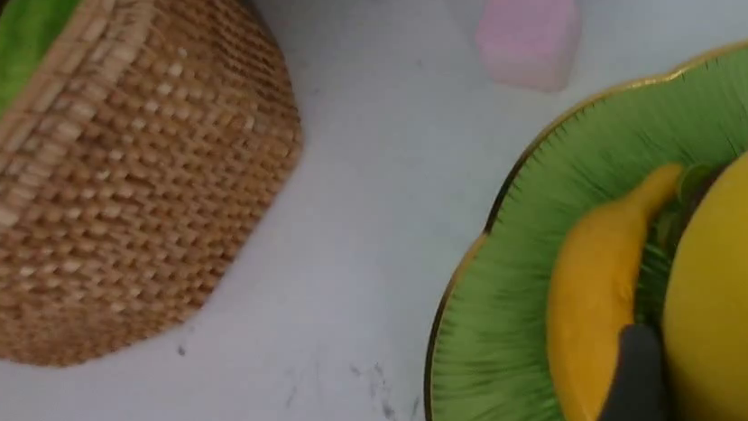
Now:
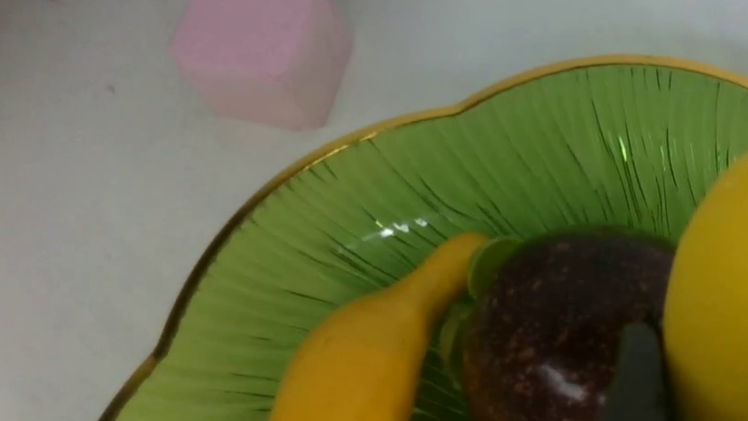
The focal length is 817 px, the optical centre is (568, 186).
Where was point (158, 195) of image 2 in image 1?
[455, 137]
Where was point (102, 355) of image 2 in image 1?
[428, 241]
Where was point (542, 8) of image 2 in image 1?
[719, 1]
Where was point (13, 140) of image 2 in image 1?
[356, 100]
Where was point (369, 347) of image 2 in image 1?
[613, 232]
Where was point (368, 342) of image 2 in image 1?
[612, 229]
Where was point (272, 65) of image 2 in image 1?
[540, 50]
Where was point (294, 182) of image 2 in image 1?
[560, 128]
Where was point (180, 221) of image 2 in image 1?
[471, 155]
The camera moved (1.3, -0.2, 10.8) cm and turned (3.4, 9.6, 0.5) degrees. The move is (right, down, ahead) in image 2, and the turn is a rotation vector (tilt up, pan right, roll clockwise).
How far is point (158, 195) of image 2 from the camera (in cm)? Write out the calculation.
In image 1: (455, 137)
Lens distortion: small
Without the rotation = (455, 137) rotated by (-3.4, -9.6, -0.5) degrees = (311, 186)
Parallax in x = 311 − 158 = 153 px
Pixels from centre = 311 − 568 = -257 px
Depth = (focal length × move right − pixels from centre × move ahead) / parallax = (817 × 1.3 − (-257) × 10.8) / 153 = (1062.1 − (-2775.6)) / 153 = 3837.7 / 153 = 25.1 cm
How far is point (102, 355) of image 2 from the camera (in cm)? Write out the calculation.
In image 1: (428, 241)
Lens distortion: small
Without the rotation = (428, 241) rotated by (-3.4, -9.6, -0.5) degrees = (281, 296)
Parallax in x = 281 − 102 = 179 px
Pixels from centre = 281 − 568 = -287 px
Depth = (focal length × move right − pixels from centre × move ahead) / parallax = (817 × 1.3 − (-287) × 10.8) / 179 = (1062.1 − (-3099.6)) / 179 = 4161.7 / 179 = 23.2 cm
